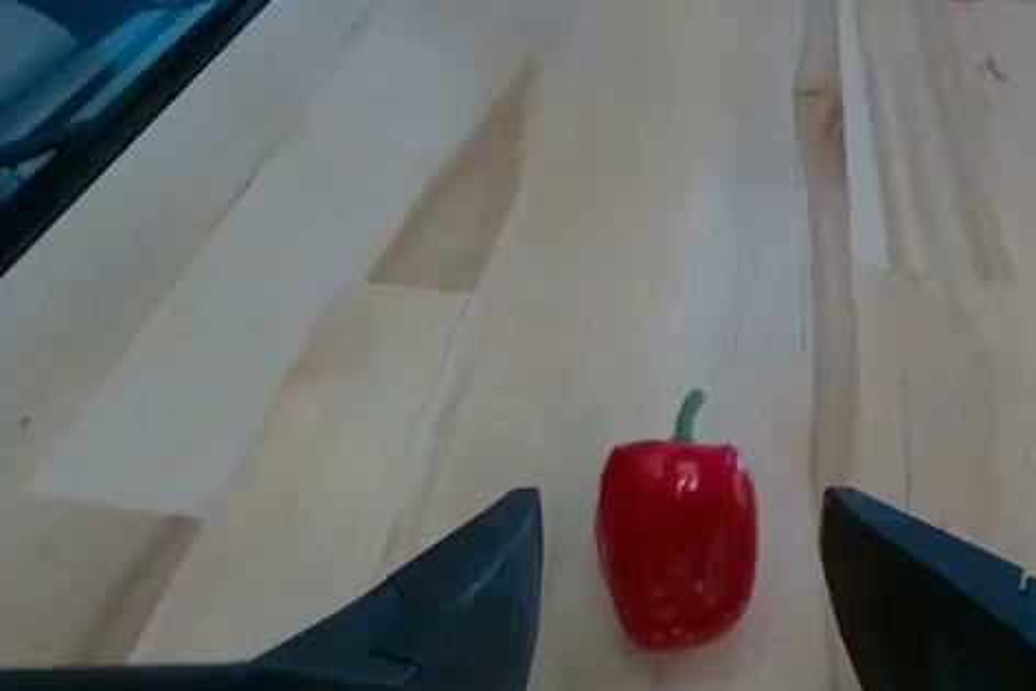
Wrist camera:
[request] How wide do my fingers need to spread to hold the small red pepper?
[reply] 2.7 cm
